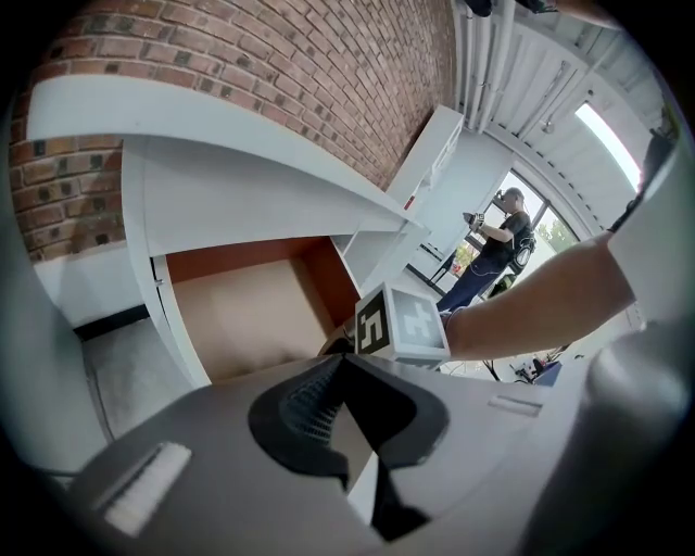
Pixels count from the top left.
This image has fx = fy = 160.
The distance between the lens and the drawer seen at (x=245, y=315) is 22.8cm.
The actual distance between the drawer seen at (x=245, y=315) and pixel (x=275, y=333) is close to 5.8cm.
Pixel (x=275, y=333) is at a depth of 25.4cm.
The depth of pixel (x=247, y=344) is 21.0cm.
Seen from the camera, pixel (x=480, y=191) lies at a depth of 200.6cm.
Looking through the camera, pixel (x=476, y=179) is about 197.8cm away.
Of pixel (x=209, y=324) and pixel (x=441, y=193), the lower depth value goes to pixel (x=209, y=324).
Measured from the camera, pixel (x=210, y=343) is 17.0cm away.
